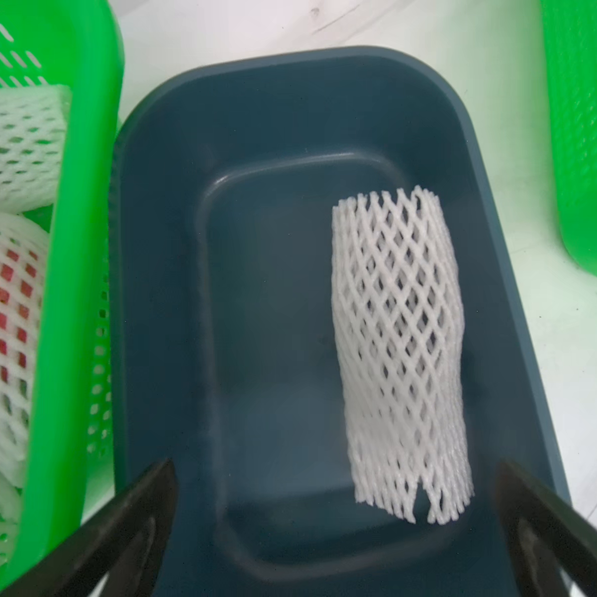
Give the distance from the end effector fingertips to the dark blue bin at (252, 142). In centimeters, please.
about 16.9 cm
